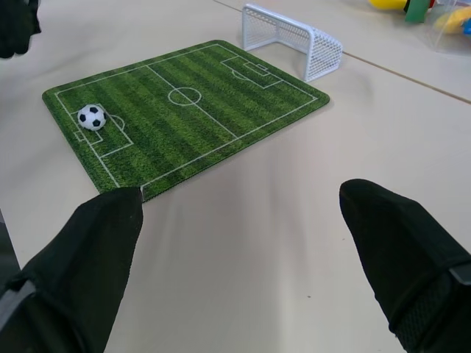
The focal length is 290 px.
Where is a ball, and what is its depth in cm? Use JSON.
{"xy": [92, 115], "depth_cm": 25.0}
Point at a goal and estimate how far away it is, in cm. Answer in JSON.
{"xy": [294, 37], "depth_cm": 38.5}
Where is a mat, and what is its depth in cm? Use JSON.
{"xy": [183, 109], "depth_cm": 27.9}
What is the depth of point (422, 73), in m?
0.34
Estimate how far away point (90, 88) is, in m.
0.31
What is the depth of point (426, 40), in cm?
40.5
